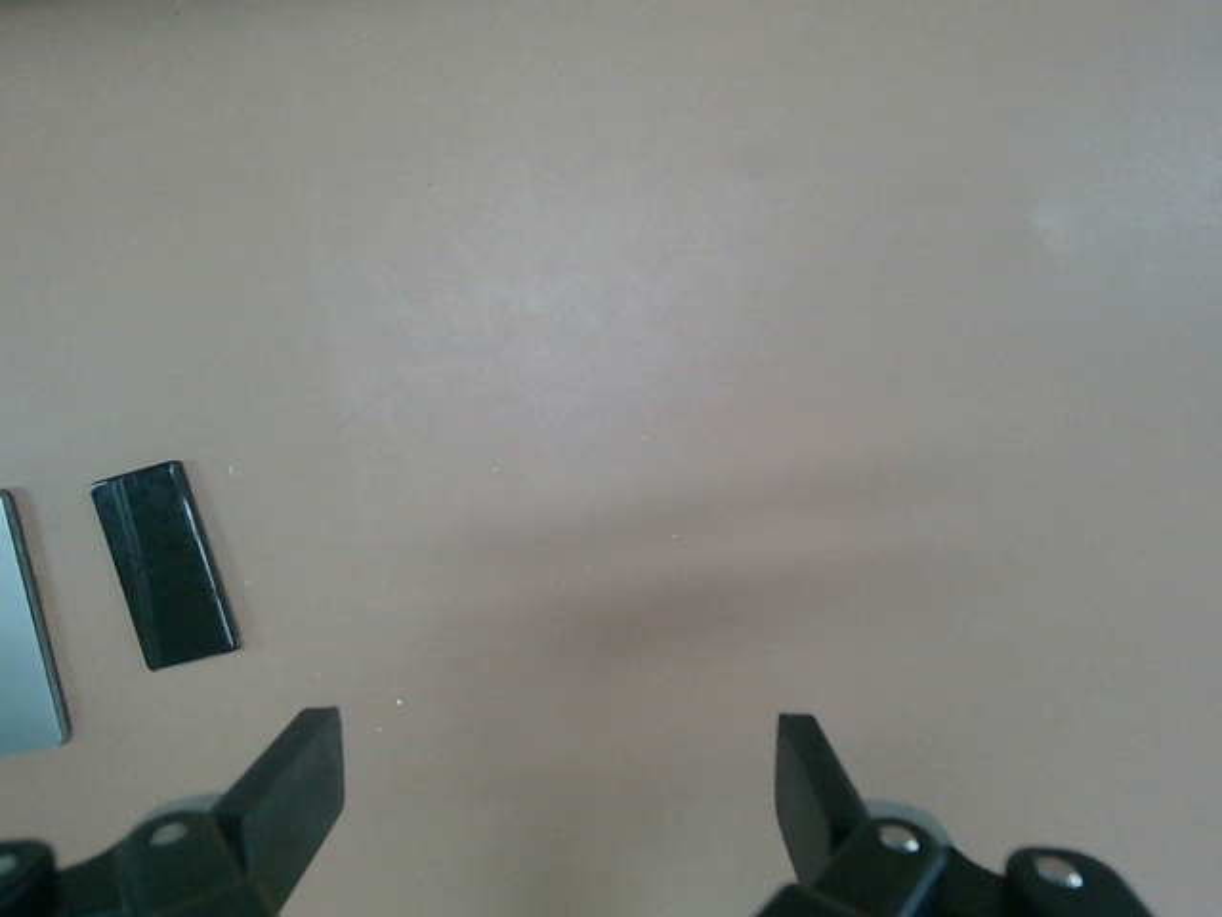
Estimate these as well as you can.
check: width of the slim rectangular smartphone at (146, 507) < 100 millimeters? yes
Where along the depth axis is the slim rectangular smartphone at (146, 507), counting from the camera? approx. 57.5 centimeters
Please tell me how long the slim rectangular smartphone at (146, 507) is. approx. 15.5 centimeters
